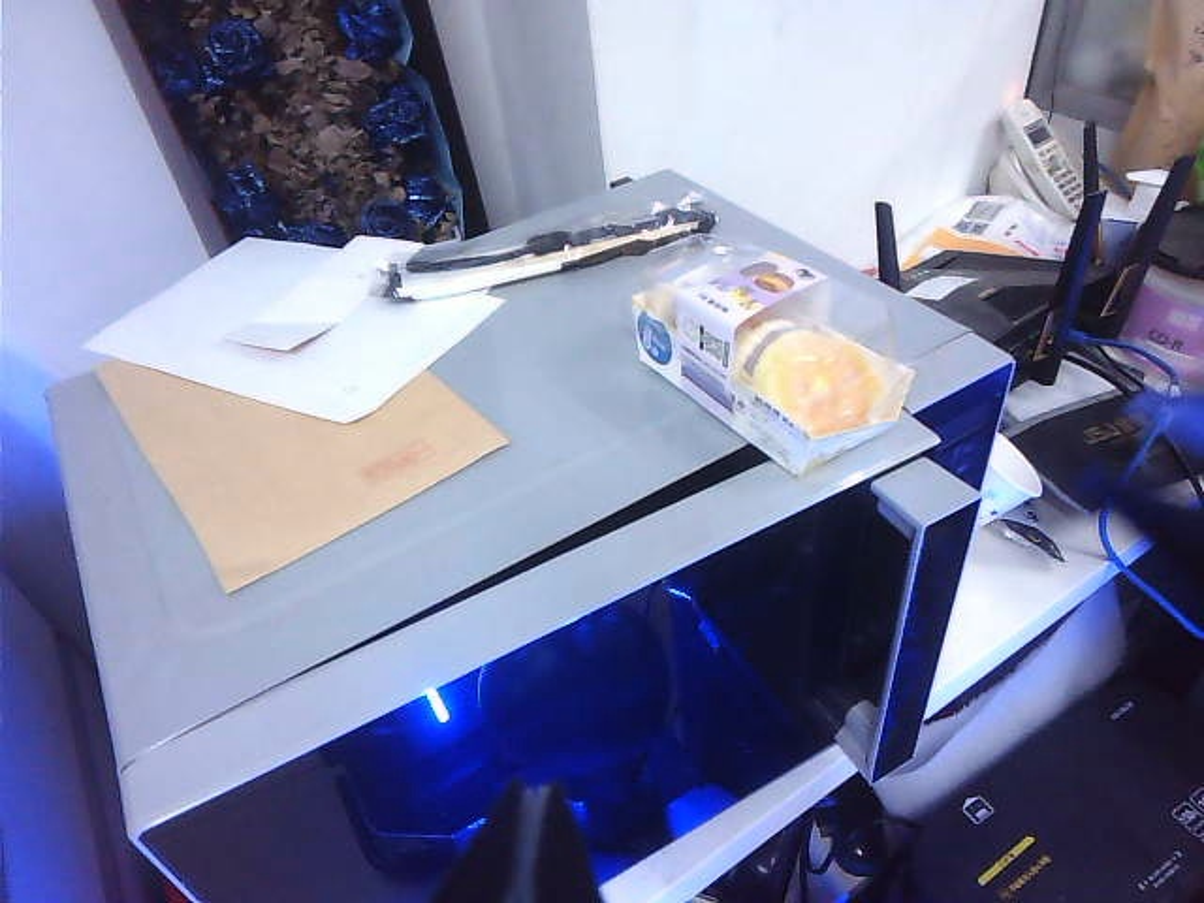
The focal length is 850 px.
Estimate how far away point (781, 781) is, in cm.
56.5
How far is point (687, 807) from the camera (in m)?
0.520
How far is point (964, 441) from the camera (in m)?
0.470
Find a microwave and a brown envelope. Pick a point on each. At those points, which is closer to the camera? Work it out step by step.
Microwave: at (642, 619), depth ≈ 37.5 cm
Brown envelope: at (269, 480), depth ≈ 41.8 cm
Compare the depths: 37.5 < 41.8
Closer: microwave
